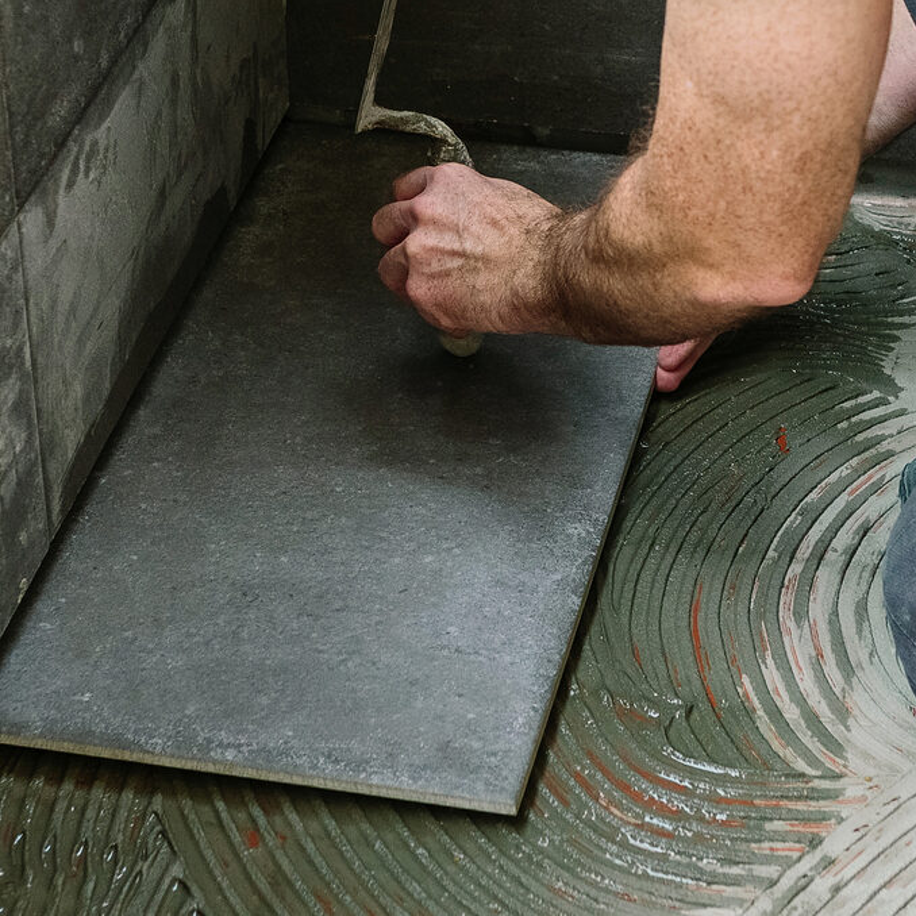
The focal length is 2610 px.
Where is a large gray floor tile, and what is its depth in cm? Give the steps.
Position in the image: (333, 520)
Edge pixels: (166, 761), (578, 156)
Apparent span = √((578 − 166)² + (761 − 156)²) = 732 px
Actual span ≈ 42.3 cm
Depth = focal length × actual span ÷ apparent span = 2610 × 42.3 ÷ 732 = 150.8 cm
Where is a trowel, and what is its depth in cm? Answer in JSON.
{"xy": [408, 116], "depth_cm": 185.0}
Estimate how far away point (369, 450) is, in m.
1.570
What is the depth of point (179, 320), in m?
1.668
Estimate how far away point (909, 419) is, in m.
1.636
